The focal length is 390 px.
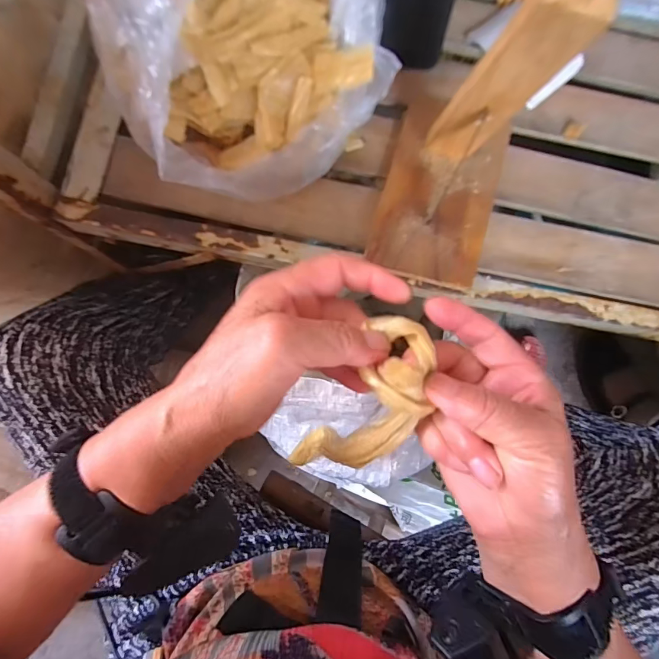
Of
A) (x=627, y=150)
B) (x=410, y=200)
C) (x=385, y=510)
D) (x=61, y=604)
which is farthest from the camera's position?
(x=385, y=510)

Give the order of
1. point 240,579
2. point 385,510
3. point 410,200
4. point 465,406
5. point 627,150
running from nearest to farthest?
1. point 465,406
2. point 240,579
3. point 410,200
4. point 627,150
5. point 385,510

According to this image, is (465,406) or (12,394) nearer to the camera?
(465,406)

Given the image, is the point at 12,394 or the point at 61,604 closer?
the point at 61,604

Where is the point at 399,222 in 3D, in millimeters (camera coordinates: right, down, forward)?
(64, -97, 357)

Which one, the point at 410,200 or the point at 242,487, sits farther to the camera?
the point at 242,487

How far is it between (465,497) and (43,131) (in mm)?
428

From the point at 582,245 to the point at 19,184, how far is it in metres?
0.50

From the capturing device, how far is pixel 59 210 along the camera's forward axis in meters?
0.34

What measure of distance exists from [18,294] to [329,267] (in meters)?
0.45

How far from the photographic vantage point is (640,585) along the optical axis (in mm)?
300

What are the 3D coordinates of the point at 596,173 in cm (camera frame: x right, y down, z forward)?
(26.7, -15.6, 39.2)

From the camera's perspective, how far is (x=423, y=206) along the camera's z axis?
14.20 inches

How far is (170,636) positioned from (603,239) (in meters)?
0.52

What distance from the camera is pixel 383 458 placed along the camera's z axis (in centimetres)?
38.3

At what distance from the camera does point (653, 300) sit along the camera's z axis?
39.0 centimetres

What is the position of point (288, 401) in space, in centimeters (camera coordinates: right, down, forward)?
(-4.0, 7.0, 37.8)

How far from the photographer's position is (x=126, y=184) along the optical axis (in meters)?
0.35

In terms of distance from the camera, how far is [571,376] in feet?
2.38

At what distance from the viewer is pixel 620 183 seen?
1.299ft

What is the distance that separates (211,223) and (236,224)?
0.074 feet

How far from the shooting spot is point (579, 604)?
0.673 feet

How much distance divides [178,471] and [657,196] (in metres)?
0.50
